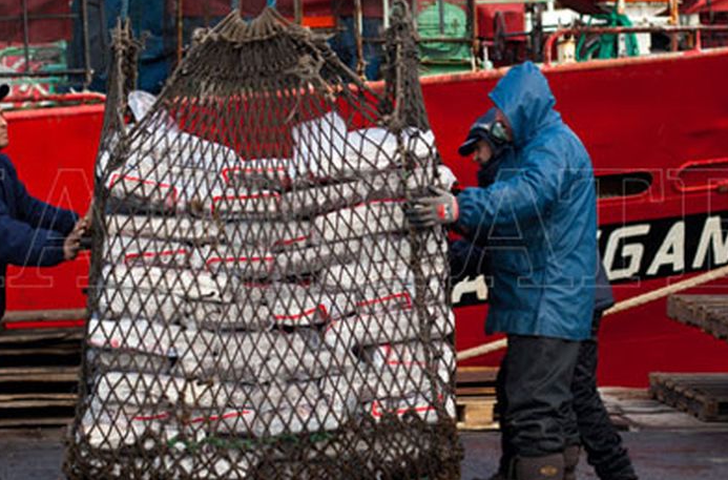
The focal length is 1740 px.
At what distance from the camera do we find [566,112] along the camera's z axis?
12.2 meters

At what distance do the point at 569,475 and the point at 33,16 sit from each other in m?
6.55

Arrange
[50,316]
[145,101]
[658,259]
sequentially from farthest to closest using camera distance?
[658,259] > [50,316] > [145,101]

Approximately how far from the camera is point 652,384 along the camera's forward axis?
36.6 ft

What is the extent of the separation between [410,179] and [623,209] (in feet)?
19.2

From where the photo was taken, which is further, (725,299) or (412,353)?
(725,299)

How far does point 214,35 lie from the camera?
7112 millimetres

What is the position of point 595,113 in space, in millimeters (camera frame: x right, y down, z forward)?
(1623, -886, 12212)

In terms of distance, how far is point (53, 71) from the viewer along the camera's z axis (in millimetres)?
12433

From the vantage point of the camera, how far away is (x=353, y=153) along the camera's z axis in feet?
22.5

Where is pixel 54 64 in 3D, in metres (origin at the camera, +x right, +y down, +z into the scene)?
(-2.34, -1.32, 13.06)

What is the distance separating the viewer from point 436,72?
13383mm

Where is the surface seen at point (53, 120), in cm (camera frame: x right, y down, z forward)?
(-215, -83, 1198)

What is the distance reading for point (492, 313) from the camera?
708 centimetres

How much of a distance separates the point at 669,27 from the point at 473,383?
3291 millimetres

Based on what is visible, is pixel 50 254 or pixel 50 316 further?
pixel 50 316

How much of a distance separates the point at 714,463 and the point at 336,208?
10.3ft

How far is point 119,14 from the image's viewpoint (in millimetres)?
12545

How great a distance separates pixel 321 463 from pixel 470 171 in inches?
241

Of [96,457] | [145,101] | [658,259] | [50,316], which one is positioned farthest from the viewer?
[658,259]

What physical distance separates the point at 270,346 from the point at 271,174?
2.32 ft

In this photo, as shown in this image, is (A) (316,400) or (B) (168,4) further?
(B) (168,4)

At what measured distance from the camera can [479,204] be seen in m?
6.72
